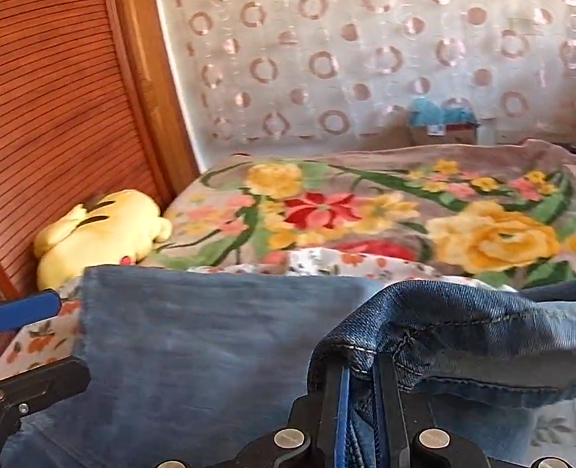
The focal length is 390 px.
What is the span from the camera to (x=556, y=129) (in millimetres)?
1501

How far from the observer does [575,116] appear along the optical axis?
1435 mm

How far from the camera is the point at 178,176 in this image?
1400mm

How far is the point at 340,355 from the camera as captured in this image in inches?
4.39

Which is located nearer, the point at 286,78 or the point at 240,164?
the point at 240,164

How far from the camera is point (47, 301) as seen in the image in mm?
230

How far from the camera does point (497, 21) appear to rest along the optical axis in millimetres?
1401

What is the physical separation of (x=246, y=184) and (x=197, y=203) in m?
0.163

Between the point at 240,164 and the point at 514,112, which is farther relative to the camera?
the point at 514,112

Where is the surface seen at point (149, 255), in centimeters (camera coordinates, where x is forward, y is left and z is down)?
(90.7, 33.4, 4.5)

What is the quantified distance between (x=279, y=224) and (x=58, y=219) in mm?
558

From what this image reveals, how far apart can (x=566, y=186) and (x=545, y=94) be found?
34.48 inches

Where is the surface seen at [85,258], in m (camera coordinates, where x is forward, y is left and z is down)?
(0.747, 0.425, 0.040)

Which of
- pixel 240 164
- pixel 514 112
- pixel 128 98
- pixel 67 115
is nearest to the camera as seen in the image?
pixel 67 115

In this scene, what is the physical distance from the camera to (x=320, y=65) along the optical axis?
5.870ft

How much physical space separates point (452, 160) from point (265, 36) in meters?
1.193

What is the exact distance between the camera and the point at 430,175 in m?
1.060

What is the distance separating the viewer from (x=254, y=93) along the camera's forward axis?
77.84 inches

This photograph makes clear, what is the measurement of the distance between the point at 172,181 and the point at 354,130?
0.982 metres

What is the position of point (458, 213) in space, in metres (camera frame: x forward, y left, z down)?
(0.876, -0.402, -0.053)

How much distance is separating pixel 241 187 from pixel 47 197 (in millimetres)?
580

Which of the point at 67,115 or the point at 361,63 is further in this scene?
the point at 361,63

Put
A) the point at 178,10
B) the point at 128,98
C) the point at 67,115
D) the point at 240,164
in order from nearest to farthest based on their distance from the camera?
1. the point at 67,115
2. the point at 128,98
3. the point at 240,164
4. the point at 178,10
